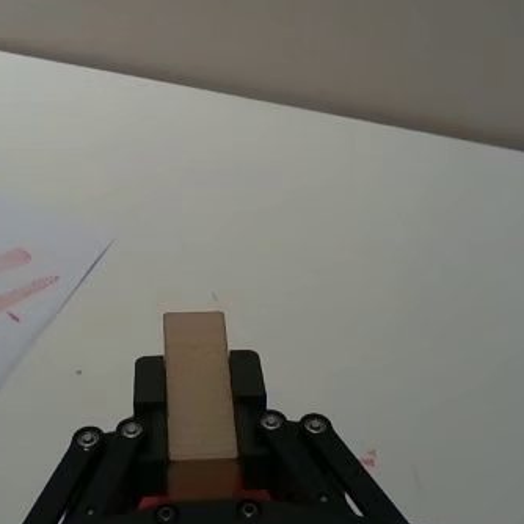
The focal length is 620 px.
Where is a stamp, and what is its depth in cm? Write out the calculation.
Pixel: (198, 421)
Opposite edges: (164, 407), (233, 405)
Size in the image = sqrt((233 - 164)^2 + (407 - 405)^2) = 69 px
Actual size ≈ 1.7 cm
Depth = focal length * actual size / size in the image = 620 * 1.7 / 69 = 15.3 cm
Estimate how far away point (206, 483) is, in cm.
14.7
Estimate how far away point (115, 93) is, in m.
0.397
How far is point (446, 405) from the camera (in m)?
0.223
